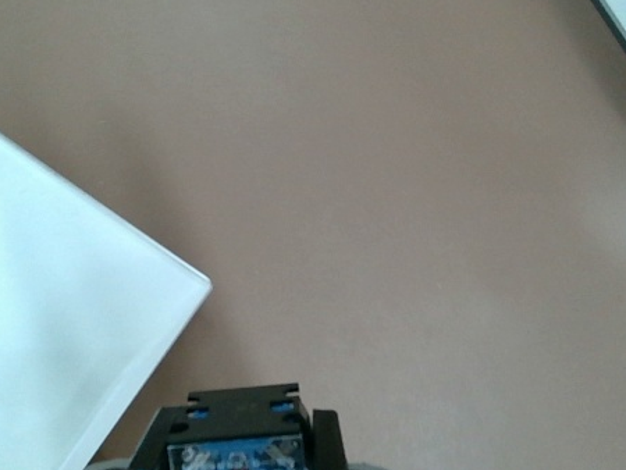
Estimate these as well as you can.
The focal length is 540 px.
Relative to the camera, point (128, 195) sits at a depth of 19.1 inches.
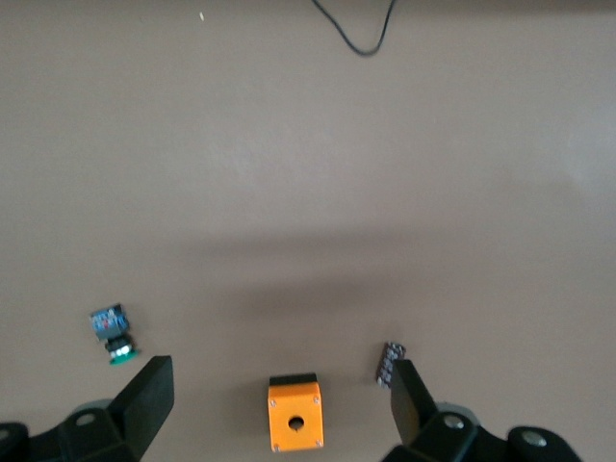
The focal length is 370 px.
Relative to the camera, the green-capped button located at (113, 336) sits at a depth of 19.9 inches.
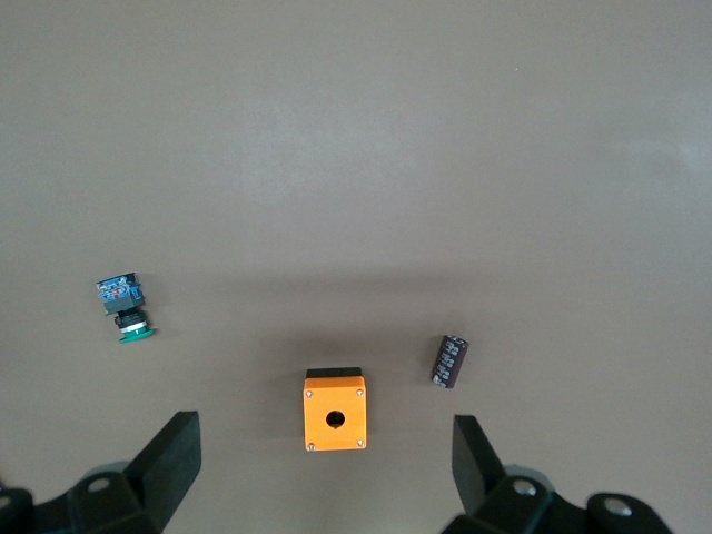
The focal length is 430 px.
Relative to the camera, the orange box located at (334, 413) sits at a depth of 20.0 inches.
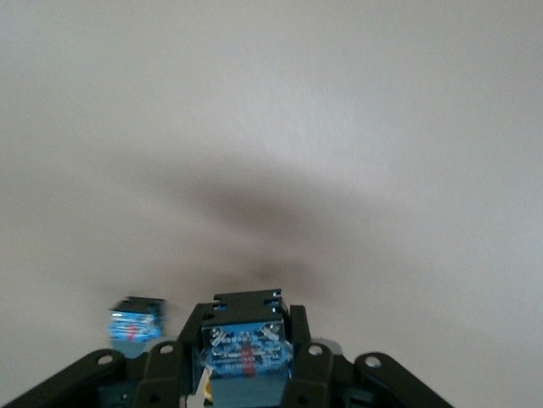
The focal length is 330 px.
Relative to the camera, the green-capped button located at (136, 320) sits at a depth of 9.7 inches.
